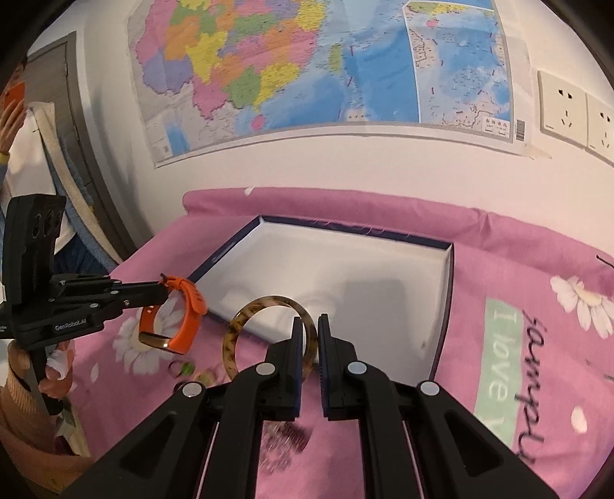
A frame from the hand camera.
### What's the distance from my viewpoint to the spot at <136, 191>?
About 861 millimetres.

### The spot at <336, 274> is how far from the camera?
About 284 millimetres.

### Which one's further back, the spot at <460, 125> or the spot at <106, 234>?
The spot at <106, 234>.

